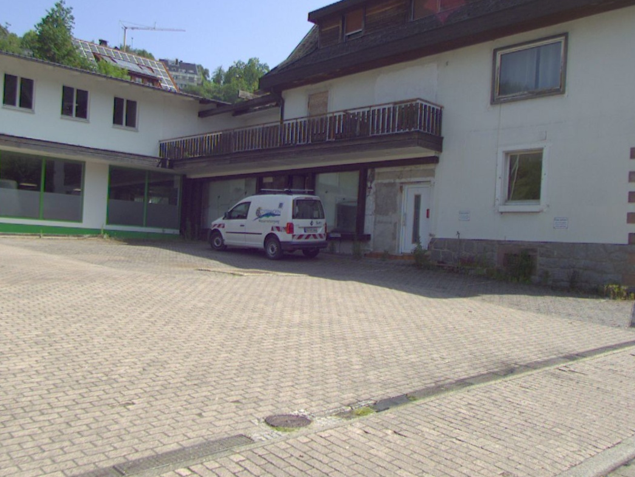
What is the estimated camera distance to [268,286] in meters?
11.0

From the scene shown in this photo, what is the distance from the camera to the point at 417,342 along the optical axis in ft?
25.3

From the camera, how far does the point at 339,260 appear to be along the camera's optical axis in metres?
17.9

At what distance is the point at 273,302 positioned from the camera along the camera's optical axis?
9.34 m

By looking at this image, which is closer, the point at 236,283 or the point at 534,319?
the point at 534,319

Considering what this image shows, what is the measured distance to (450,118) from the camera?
17.8 meters

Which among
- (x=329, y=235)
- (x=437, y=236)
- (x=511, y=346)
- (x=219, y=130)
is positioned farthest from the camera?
(x=219, y=130)

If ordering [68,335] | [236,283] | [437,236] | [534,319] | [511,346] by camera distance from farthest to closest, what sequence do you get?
1. [437,236]
2. [236,283]
3. [534,319]
4. [511,346]
5. [68,335]

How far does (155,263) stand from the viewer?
1441cm

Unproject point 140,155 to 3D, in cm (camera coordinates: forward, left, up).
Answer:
(2359, 712, 322)

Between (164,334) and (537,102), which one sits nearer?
(164,334)

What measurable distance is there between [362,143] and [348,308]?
31.0 feet

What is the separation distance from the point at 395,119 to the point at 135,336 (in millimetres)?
14188

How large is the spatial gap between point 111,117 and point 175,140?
3.39 meters

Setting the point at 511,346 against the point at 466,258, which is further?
the point at 466,258

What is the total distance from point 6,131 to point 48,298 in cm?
1576

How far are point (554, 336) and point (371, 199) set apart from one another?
35.7ft

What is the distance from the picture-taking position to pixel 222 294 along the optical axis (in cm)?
967

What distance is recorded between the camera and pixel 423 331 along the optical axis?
848cm

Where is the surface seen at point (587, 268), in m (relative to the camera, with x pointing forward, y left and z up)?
(15.02, -6.26, -0.68)

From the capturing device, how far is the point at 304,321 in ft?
27.2

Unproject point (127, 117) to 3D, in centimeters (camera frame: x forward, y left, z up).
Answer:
(2557, 828, 511)

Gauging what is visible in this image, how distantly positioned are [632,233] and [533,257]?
2.24m
